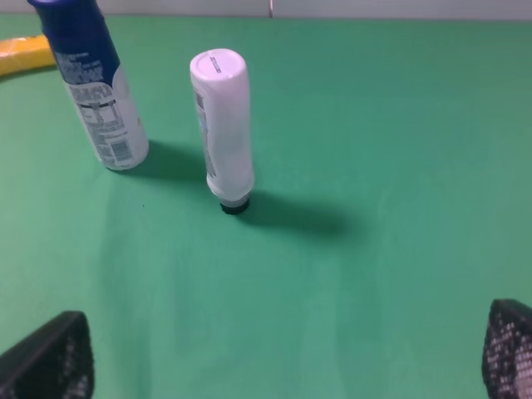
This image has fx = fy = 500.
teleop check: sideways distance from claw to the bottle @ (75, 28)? Approximately 0.133 m left.
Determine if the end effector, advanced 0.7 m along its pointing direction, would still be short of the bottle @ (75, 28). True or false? False
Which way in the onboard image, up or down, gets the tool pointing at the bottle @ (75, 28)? Up, in the image.
